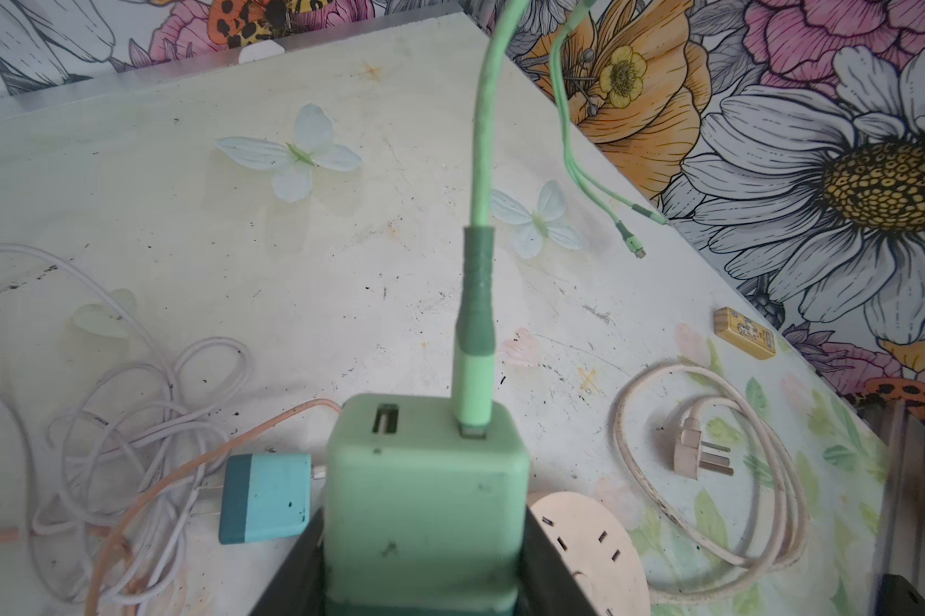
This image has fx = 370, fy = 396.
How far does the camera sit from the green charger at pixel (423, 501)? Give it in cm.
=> 7.0 cm.
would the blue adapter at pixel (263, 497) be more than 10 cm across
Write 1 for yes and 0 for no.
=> 0
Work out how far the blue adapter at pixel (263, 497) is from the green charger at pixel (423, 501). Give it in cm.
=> 16.4 cm.
